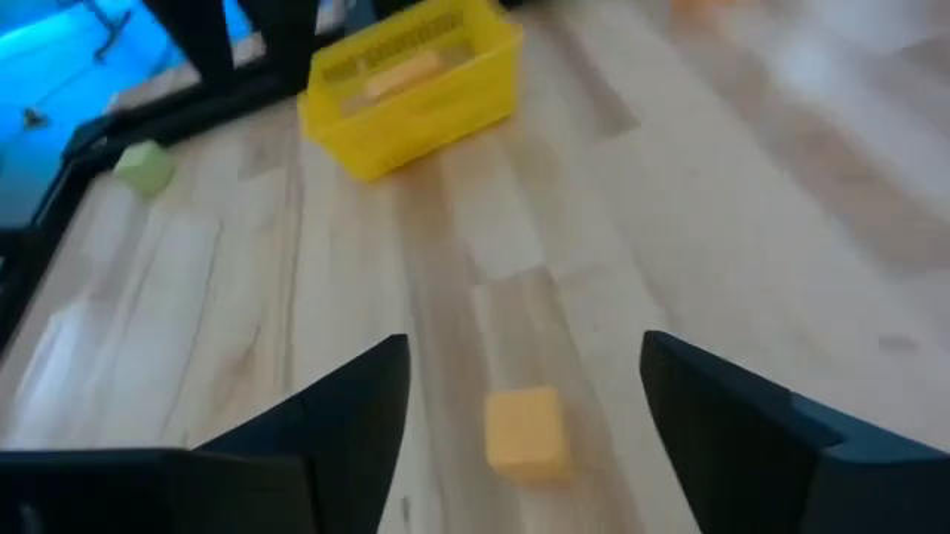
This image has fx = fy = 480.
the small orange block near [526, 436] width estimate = 3 cm
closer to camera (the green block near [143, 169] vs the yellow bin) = The yellow bin
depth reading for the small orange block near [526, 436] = 18 cm
